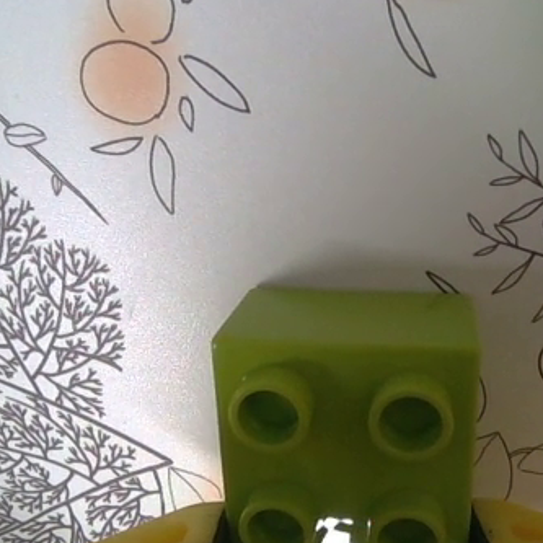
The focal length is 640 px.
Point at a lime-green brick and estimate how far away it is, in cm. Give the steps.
Location: (344, 452)
Endpoints: (224, 483), (470, 483)
Size in the image = 470 - 224 = 246 px
True size ~ 3.1 cm
Depth = focal length * true size / size in the image = 640 * 3.1 / 246 = 8.1 cm
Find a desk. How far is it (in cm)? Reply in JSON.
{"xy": [10, 111], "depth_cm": 8.9}
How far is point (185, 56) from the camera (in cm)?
8.4
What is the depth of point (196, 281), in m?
0.094
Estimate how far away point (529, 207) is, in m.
0.084
